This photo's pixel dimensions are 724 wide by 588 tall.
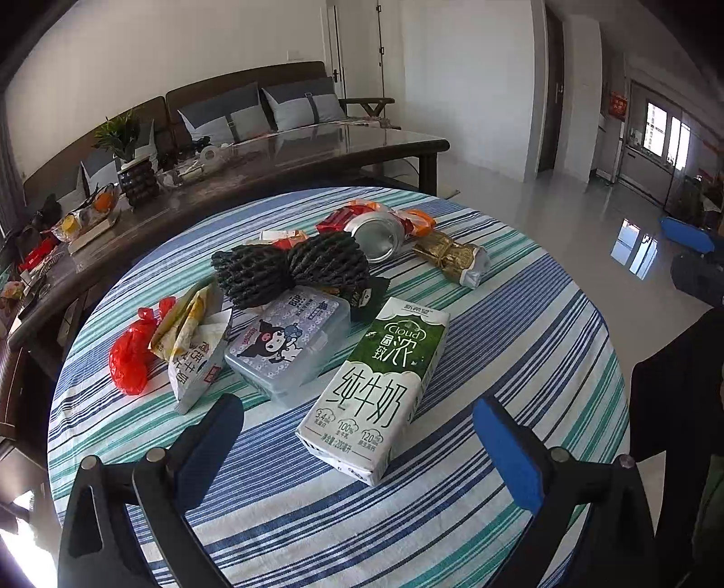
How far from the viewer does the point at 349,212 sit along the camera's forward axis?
282 mm

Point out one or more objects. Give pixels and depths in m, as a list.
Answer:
- round striped table (521,376): 0.183 m
- crushed can (378,233): 0.268 m
- cartoon label (290,344): 0.182 m
- green-and-white milk carton (378,385): 0.147 m
- gold wrapper (453,258): 0.261 m
- torn snack packet (195,344): 0.185 m

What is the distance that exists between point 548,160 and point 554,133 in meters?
0.386

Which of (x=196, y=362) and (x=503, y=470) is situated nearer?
(x=503, y=470)

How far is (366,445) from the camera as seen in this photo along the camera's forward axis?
122 millimetres

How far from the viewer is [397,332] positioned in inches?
6.83

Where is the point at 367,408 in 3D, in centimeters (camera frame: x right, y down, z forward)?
(0.5, 5.0, 13.8)

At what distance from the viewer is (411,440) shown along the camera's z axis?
0.522ft

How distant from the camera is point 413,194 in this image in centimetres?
44.8

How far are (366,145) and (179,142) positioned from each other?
1585mm

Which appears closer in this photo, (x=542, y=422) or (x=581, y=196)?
(x=542, y=422)

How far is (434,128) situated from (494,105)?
71.7cm

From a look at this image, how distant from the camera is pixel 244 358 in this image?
17.5 centimetres

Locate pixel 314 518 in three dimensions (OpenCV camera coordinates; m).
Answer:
(-0.025, 0.118, 0.126)

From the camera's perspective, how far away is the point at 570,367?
0.180 meters

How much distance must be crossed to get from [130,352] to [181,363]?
0.236ft

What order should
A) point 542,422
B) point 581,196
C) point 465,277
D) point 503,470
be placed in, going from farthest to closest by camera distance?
point 581,196, point 465,277, point 542,422, point 503,470

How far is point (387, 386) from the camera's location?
14.6 cm
